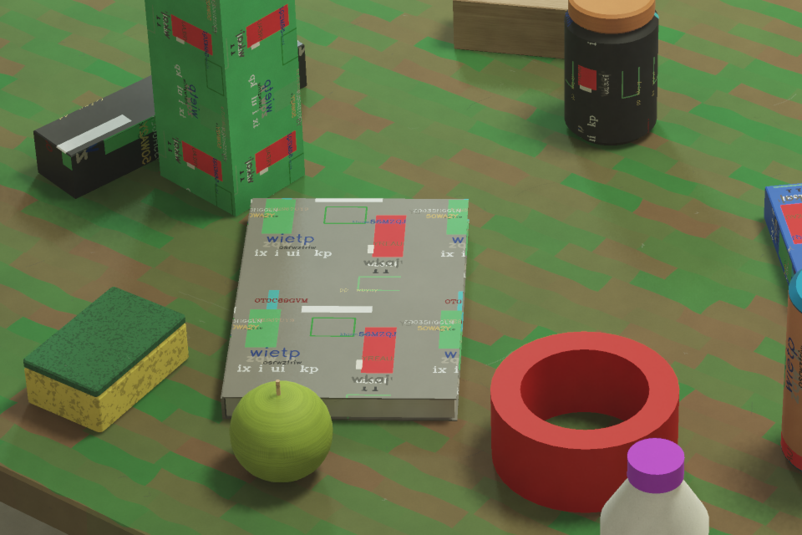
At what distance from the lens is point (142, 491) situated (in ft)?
6.25

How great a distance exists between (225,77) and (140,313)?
174 millimetres

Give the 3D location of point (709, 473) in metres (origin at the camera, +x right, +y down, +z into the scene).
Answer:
(0.182, 0.122, 1.903)

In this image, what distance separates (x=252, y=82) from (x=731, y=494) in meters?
0.43

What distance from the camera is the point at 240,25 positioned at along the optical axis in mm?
2053

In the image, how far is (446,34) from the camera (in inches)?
90.66

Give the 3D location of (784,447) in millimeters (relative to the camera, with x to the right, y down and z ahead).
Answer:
(227, 106, 1904)

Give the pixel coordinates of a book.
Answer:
(352, 305)

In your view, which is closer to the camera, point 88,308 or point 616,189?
point 88,308

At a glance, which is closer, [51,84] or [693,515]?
[693,515]

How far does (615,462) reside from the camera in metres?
1.86

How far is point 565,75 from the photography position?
2175 mm

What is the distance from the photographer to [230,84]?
6.791 feet

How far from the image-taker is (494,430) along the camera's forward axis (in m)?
1.90

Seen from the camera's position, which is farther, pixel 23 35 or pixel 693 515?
pixel 23 35

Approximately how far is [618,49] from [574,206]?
108 mm

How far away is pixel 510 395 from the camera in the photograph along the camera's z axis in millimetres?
1891

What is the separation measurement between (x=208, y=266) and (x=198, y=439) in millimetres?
176
